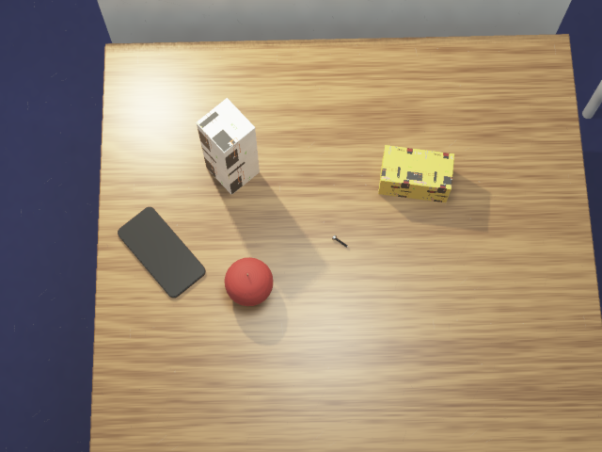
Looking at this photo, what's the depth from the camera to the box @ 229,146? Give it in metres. 1.69 metres
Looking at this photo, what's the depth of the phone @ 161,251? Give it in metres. 1.84 metres
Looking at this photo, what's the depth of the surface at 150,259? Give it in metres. 1.83 metres
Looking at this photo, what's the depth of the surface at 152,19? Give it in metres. 2.03 metres
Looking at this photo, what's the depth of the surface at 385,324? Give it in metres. 1.81 metres
